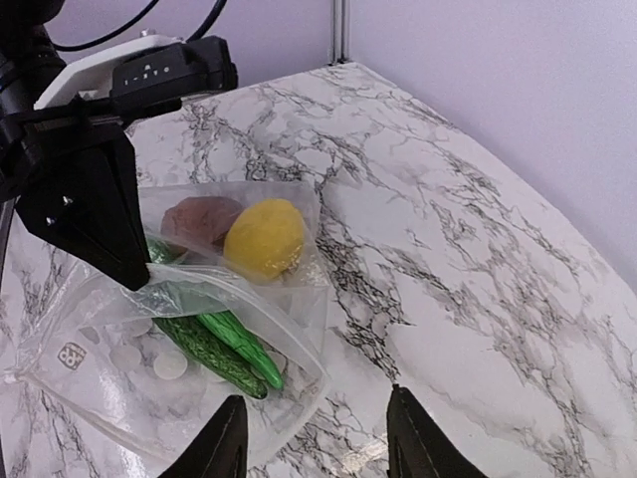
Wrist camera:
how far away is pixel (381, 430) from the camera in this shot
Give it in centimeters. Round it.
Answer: I'd say 23 centimeters.
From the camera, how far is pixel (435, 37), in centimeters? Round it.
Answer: Approximately 47 centimeters.
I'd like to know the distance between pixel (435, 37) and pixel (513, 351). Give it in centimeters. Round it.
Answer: About 48 centimeters apart.
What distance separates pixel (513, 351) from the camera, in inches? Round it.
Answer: About 10 inches.
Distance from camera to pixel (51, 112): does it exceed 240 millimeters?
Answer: no
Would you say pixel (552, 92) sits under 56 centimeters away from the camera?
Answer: yes
